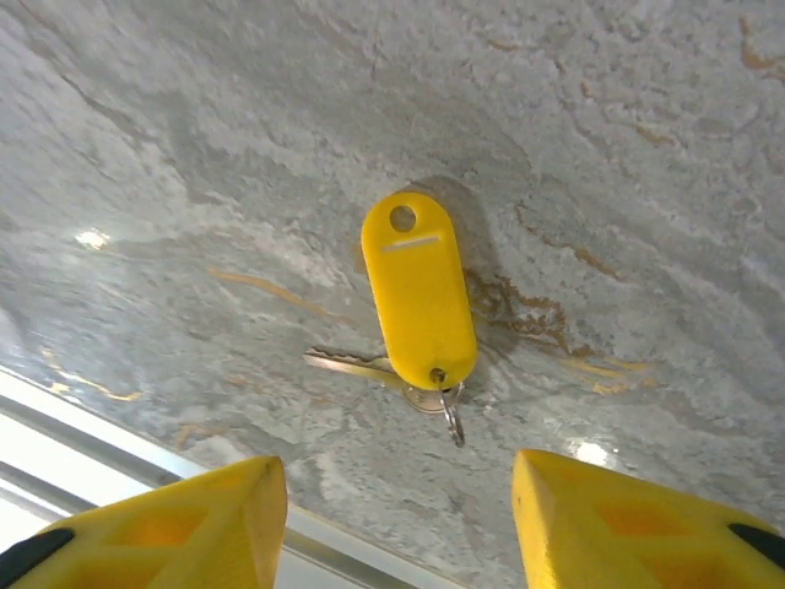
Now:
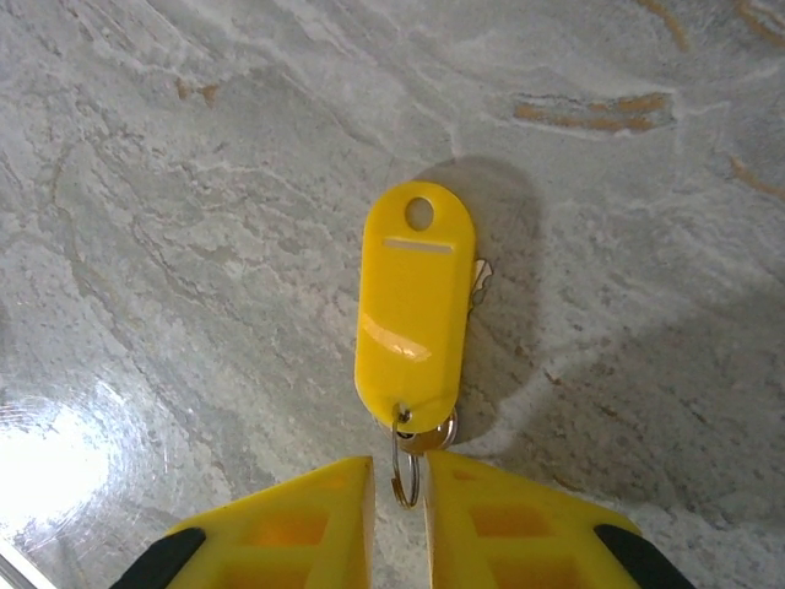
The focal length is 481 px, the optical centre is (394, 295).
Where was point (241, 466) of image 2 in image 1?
[192, 153]
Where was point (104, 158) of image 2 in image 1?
out of view
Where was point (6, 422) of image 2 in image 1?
out of view
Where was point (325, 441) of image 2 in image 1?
[272, 87]
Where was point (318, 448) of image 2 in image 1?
[266, 99]
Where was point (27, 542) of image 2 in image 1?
out of view
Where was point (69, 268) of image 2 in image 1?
out of view
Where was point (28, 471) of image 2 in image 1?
out of view
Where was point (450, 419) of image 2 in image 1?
moved
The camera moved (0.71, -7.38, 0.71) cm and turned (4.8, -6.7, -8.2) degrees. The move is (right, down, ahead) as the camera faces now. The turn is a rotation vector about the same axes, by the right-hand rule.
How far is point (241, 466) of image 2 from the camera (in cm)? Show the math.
Match in image 1: (192, 153)
Lens distortion: small
Without the rotation = (192, 153) rotated by (-4.8, 6.7, 8.2) degrees = (277, 179)
Disparity in y = 179 - 466 = -287 px
Pixels from centre = 179 - 295 = -116 px
Depth = (focal length * move down - pixels from centre * move ahead) / disparity = (481 * (-7.38) - (-116) * 0.71) / (-287) = (-3549.78 - (-82.36)) / (-287) = -3467.42 / (-287) = 12.1 cm
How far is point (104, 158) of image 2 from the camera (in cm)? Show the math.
Match in image 1: out of view, so can't triangulate
Estimated depth ≈ 11.7 cm
